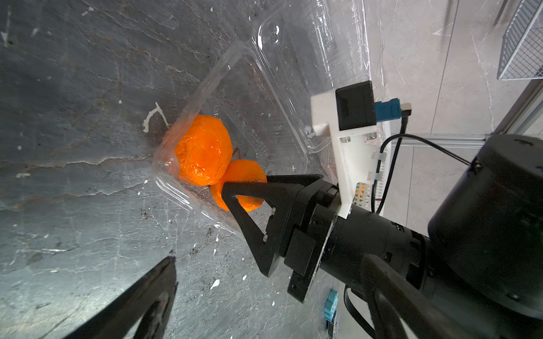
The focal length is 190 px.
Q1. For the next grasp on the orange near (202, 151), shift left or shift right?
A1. left

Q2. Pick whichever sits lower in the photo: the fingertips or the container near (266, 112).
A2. the fingertips

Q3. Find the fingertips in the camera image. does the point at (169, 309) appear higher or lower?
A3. lower

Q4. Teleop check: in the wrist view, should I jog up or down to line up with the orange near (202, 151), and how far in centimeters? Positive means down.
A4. -3

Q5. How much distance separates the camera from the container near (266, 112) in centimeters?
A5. 28

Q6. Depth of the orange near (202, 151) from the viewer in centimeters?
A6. 15

